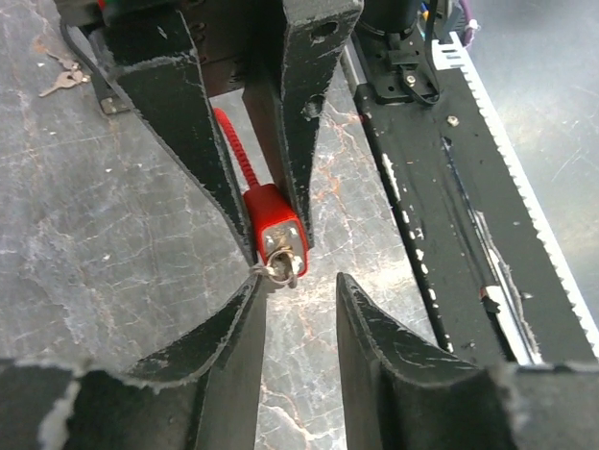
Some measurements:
The silver key at (65, 82) within 41 centimeters of the fingers' ends? (yes/no)
Answer: Yes
